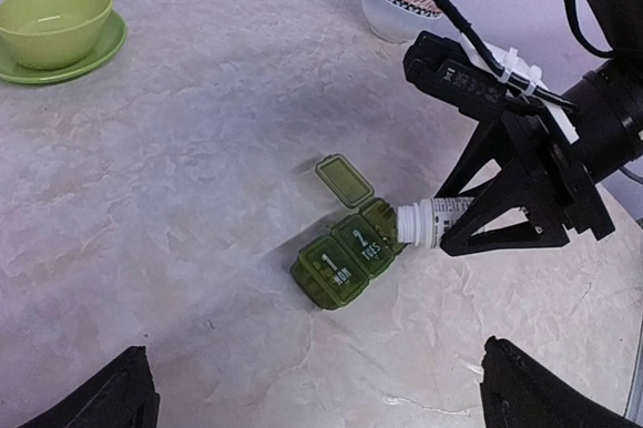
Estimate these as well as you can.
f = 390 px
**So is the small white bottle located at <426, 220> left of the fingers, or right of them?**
right

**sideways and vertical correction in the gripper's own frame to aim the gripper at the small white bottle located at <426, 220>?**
0.071 m right and 0.043 m down

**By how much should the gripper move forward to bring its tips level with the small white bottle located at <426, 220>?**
approx. 0.140 m

